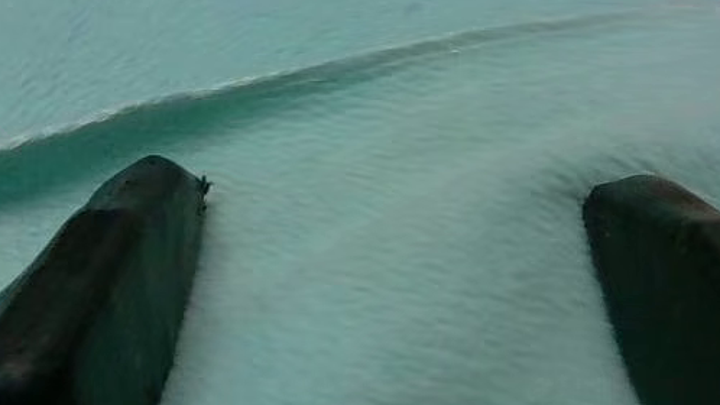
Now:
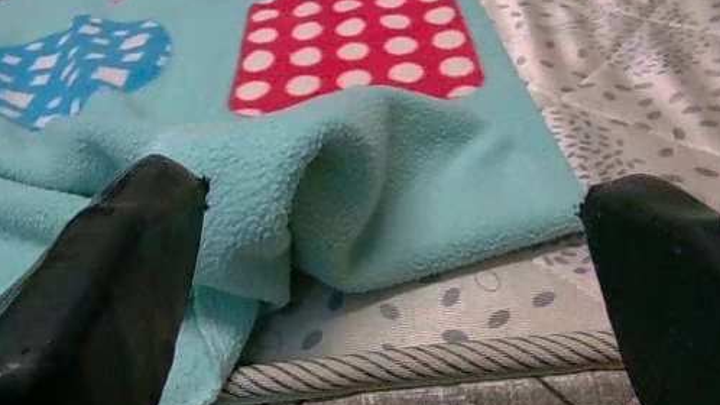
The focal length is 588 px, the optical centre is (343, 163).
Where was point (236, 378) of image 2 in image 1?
out of view
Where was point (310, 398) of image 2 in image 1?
out of view
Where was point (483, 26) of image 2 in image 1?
out of view
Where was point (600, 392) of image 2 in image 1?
out of view
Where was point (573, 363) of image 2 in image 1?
out of view
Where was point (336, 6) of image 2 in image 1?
out of view
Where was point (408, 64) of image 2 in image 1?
out of view
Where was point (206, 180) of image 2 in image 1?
on the gripper
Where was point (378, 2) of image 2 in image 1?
out of view
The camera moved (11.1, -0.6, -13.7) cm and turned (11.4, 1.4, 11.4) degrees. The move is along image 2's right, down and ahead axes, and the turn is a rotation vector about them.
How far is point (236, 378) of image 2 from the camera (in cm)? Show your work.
In image 1: out of view, so can't triangulate
Depth by eye: about 18.2 cm
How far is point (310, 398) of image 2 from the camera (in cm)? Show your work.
In image 1: out of view, so can't triangulate
Depth by eye: about 18.3 cm
